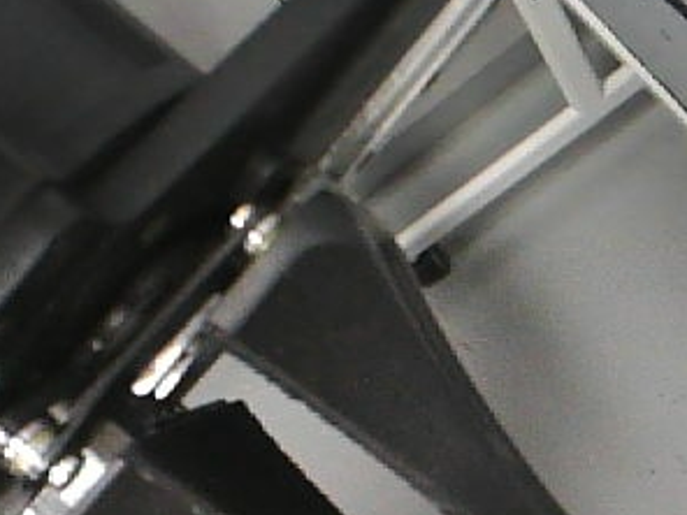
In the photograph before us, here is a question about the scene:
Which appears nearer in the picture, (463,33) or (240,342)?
(240,342)

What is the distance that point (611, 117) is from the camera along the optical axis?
4.286ft

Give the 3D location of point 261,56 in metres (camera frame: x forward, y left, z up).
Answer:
(0.145, 0.010, 0.025)

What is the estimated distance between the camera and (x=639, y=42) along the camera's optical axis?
2.447ft

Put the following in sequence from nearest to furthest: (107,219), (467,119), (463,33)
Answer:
(107,219) < (463,33) < (467,119)

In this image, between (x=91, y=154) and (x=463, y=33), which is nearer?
(x=91, y=154)

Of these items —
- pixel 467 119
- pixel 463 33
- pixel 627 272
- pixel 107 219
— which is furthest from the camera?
pixel 467 119

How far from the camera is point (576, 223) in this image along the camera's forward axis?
4.171ft

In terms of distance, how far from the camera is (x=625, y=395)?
1.157 meters

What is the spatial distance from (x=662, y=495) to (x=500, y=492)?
3.339 feet

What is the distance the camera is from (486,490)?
0.464 ft

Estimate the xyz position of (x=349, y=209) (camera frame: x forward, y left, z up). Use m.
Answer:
(0.146, -0.001, 0.006)

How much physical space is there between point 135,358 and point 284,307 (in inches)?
0.77

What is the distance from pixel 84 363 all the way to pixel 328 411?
31mm

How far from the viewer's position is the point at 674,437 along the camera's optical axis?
111.4 cm

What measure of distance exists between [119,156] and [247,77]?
0.063 ft

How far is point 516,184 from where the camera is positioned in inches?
52.30

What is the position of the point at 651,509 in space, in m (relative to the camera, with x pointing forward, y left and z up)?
(1.094, -0.300, -0.246)

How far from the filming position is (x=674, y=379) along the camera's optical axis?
1141mm

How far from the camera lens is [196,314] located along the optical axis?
0.148 m

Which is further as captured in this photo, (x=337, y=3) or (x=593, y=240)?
(x=593, y=240)

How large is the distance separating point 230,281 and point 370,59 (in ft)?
0.123
